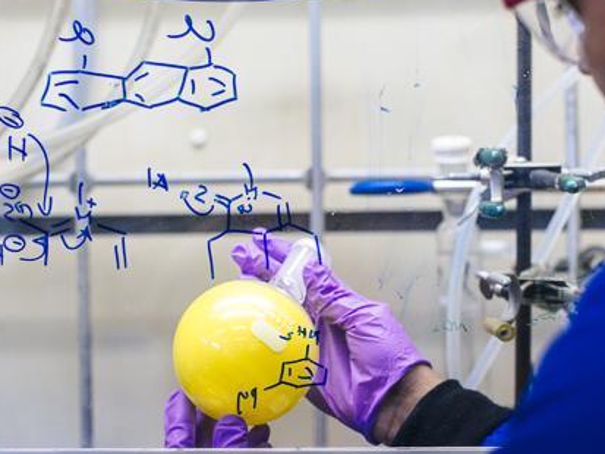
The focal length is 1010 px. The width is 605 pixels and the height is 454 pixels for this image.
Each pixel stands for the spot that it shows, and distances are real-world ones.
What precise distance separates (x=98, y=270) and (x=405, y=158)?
0.41 m

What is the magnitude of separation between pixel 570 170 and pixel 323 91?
1.12 ft

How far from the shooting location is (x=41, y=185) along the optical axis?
1.23m

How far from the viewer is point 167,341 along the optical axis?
3.98 feet

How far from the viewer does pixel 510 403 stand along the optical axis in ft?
4.42

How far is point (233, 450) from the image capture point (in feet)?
3.77

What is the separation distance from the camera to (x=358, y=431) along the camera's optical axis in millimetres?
1227

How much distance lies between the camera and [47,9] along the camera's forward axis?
1253 millimetres

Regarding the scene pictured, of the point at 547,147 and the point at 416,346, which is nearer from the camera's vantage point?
the point at 416,346

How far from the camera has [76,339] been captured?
1844 millimetres

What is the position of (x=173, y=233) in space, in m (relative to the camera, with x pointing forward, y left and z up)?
(1.22, 0.15, -0.01)

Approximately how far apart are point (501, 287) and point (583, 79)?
0.52m

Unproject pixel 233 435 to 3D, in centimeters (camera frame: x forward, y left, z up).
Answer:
(116, 8, -24)

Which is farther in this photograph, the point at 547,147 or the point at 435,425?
the point at 547,147

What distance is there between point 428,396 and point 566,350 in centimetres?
70

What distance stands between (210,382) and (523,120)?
514mm

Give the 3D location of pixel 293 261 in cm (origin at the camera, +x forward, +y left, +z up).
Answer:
(119, 1, -4)

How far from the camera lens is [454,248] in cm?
130

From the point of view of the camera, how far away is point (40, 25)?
1253mm

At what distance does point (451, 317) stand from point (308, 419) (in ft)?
1.20

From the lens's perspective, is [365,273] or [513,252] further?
[513,252]
